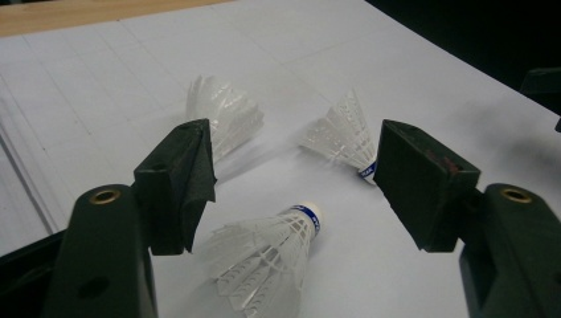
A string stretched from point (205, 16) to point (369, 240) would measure 33.9 cm.
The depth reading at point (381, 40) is 44.6 cm.
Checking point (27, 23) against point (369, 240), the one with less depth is point (369, 240).
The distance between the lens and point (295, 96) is 30.7 cm.
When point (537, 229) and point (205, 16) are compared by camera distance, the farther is point (205, 16).
